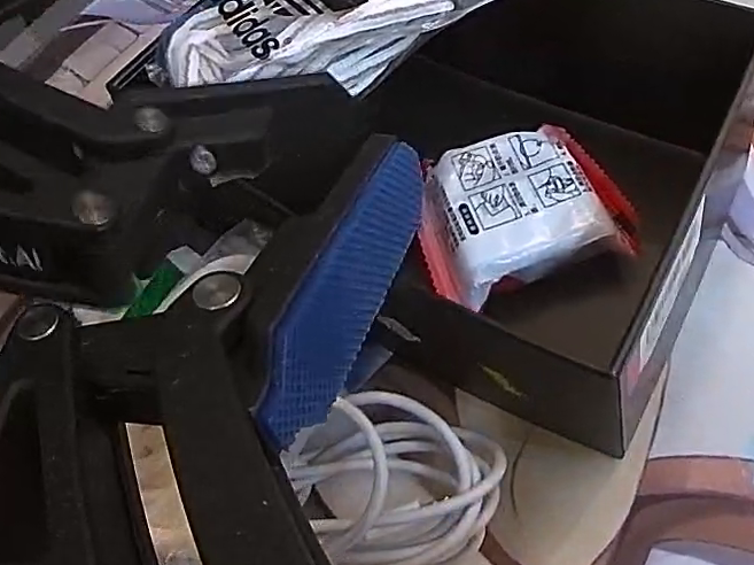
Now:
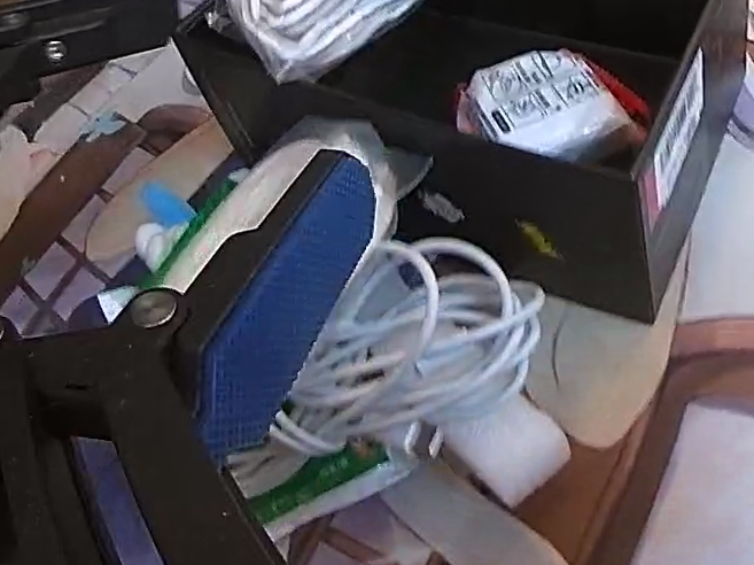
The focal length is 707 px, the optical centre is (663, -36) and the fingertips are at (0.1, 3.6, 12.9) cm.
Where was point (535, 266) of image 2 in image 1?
[498, 397]
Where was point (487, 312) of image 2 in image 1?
[440, 468]
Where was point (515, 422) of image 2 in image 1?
out of view
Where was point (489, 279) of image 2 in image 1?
[441, 443]
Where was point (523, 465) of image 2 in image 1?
out of view
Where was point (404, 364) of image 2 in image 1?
[352, 530]
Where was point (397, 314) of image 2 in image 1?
[344, 455]
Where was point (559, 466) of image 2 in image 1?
out of view
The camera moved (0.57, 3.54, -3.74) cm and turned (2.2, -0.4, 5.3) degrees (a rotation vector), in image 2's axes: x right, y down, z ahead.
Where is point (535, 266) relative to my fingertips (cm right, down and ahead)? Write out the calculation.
Match in image 1: (498, 397)
Lens distortion: too large to triangulate
Depth by eye ≈ 19.3 cm
Right of the camera ≈ -3.8 cm
Down from the camera ≈ 8.9 cm
Offset = (right, down, depth) - fingertips = (-3.8, 8.9, 19.3) - (0.1, 3.6, 12.9) = (-3.9, 5.3, 6.4) cm
Between the fingers? no
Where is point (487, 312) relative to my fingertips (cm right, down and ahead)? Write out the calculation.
Match in image 1: (440, 468)
Lens distortion: too large to triangulate
Depth by eye ≈ 14.9 cm
Right of the camera ≈ -4.2 cm
Down from the camera ≈ 8.2 cm
Offset = (right, down, depth) - fingertips = (-4.2, 8.2, 14.9) - (0.1, 3.6, 12.9) = (-4.3, 4.6, 2.0) cm
Between the fingers? no
